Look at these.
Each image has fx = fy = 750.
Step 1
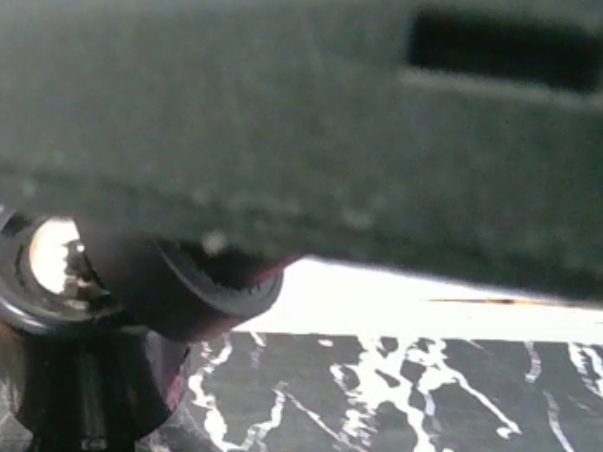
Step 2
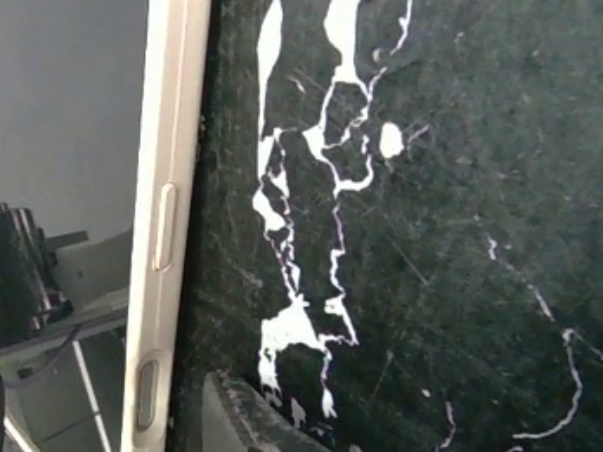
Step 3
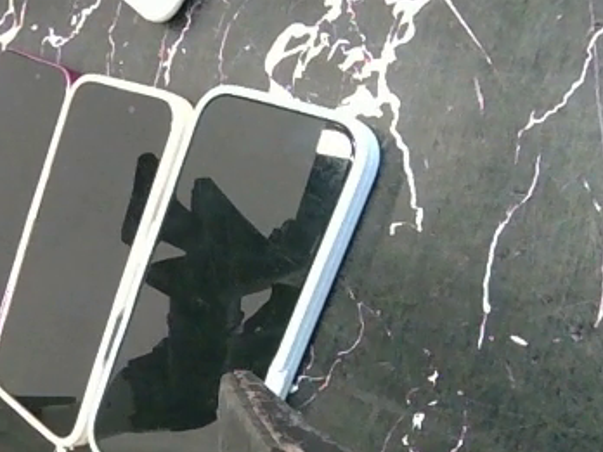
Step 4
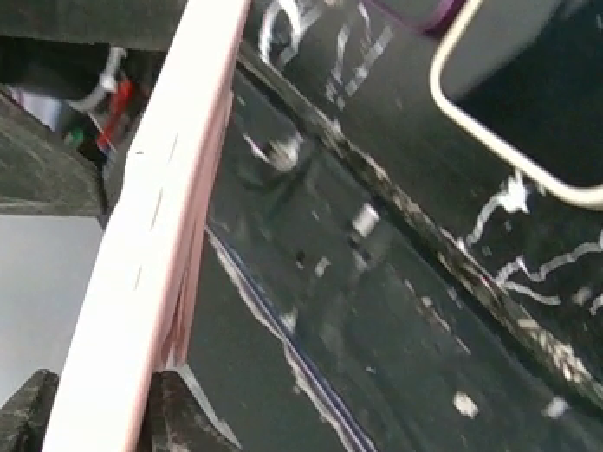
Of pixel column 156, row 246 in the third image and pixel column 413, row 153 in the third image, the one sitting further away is pixel column 156, row 246 in the third image.
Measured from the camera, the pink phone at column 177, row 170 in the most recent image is 12.6 centimetres away.
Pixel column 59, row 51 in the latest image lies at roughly 38.0 centimetres from the camera.
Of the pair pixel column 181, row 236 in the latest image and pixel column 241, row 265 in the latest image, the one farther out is pixel column 241, row 265 in the latest image.
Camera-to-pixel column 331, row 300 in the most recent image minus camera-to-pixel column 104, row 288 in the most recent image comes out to 18.2 centimetres.
